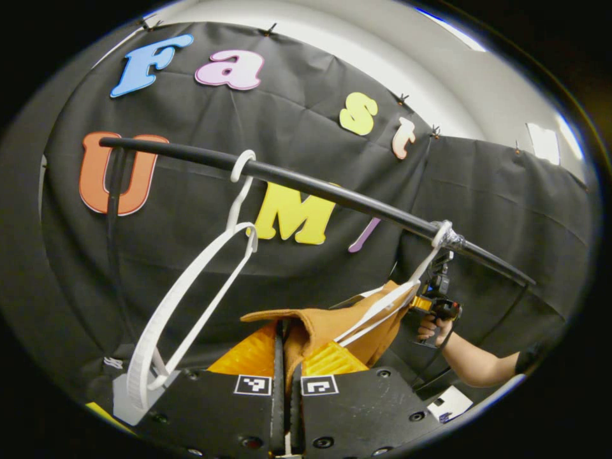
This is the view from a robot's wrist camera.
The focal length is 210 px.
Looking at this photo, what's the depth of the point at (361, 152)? Around 75 centimeters
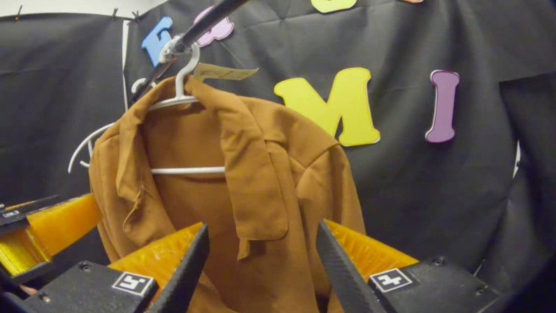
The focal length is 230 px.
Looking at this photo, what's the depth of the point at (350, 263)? Around 9 centimeters
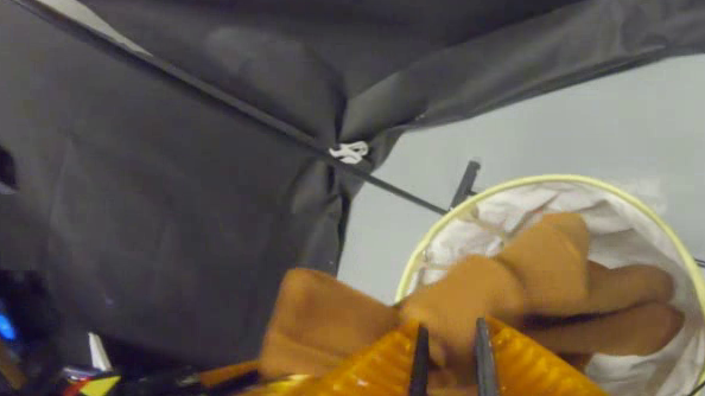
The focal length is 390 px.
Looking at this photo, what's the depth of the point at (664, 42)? Around 58 centimeters
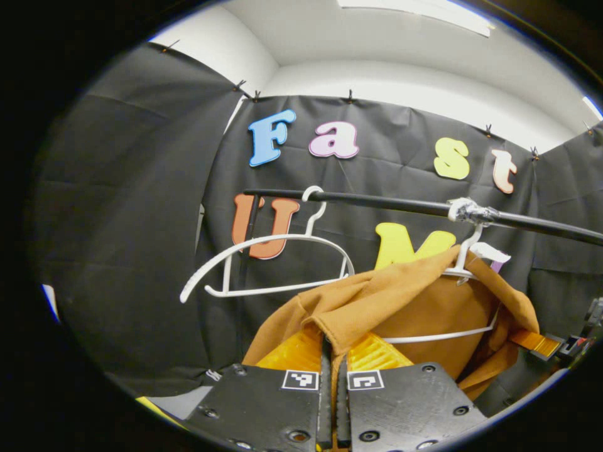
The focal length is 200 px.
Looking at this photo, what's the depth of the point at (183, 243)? Around 73 centimeters
